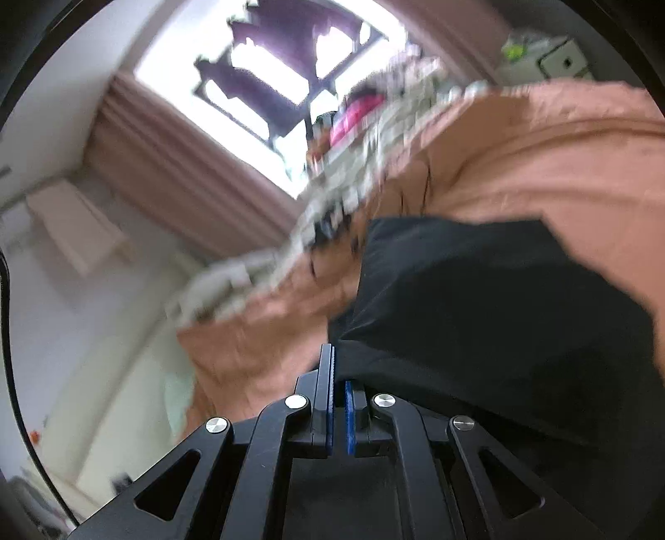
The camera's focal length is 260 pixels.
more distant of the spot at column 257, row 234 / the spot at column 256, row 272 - The spot at column 257, row 234.
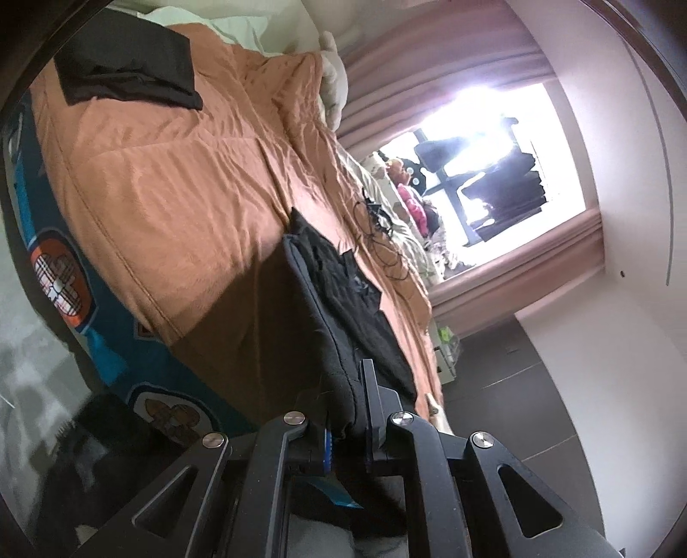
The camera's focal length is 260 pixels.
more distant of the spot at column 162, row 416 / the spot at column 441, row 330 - The spot at column 441, row 330.
